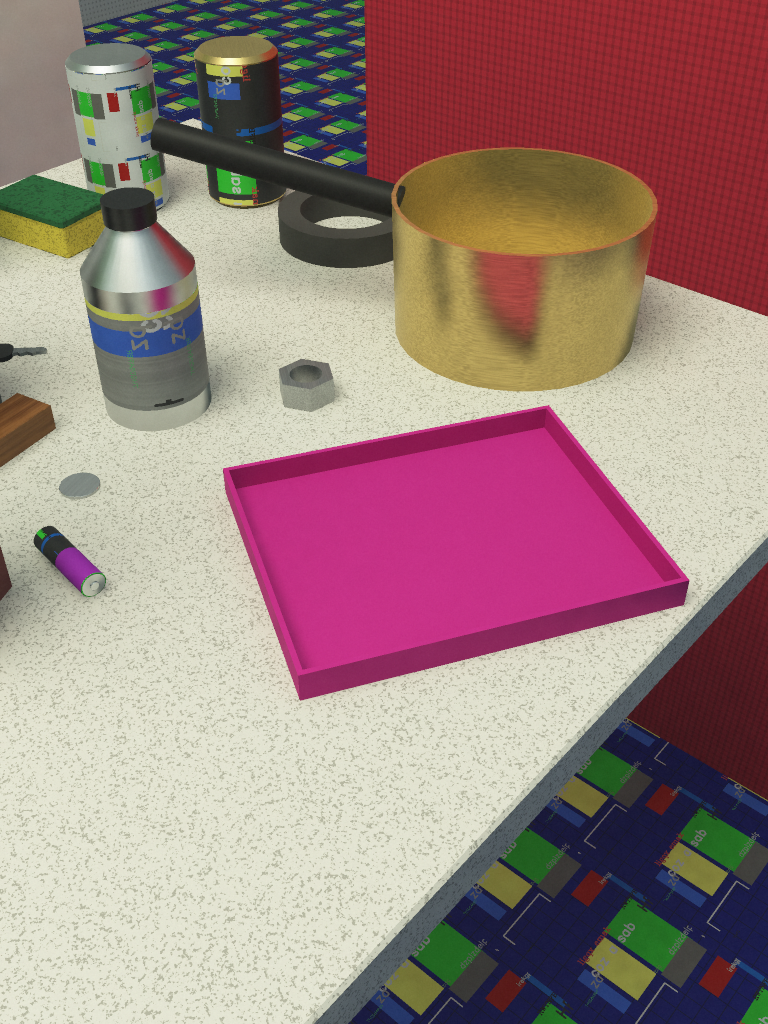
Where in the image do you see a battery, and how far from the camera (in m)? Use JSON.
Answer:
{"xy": [69, 561], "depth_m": 0.567}

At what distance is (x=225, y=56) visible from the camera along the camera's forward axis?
0.859m

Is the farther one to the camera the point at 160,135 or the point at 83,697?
the point at 160,135

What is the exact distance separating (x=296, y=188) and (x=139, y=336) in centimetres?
17.5

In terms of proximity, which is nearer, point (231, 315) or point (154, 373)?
point (154, 373)

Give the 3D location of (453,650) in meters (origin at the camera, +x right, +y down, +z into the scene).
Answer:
(0.033, 0.065, 0.524)

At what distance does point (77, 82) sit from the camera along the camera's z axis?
852 mm

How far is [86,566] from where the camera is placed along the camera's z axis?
0.563 m

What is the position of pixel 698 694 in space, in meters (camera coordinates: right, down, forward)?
(0.397, 0.230, 1.405)

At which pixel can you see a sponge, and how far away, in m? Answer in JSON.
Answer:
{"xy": [50, 215], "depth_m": 0.850}

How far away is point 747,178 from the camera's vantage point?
3.387ft

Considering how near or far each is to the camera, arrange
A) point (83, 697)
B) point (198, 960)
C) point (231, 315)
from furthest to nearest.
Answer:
point (231, 315) > point (83, 697) > point (198, 960)

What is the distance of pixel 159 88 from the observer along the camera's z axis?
11.598ft

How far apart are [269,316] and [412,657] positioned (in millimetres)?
354

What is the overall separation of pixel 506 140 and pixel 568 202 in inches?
17.22

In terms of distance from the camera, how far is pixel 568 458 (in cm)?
65.1

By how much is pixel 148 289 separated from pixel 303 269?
242mm

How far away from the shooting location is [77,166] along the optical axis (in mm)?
1006

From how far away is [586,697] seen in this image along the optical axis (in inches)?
20.16
